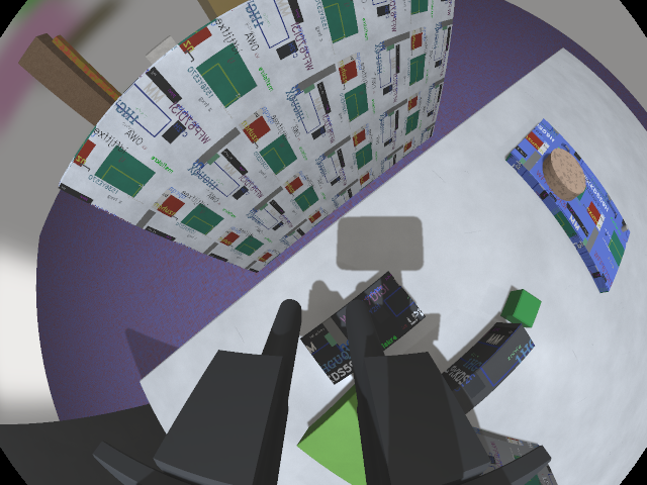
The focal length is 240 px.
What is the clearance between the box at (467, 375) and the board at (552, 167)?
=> about 12cm
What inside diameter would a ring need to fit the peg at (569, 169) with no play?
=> about 5cm
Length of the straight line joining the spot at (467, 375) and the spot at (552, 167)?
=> about 20cm
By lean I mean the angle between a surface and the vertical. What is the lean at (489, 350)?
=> about 1 degree
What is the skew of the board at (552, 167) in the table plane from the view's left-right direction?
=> about 55 degrees
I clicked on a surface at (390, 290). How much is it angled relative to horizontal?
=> about 0 degrees
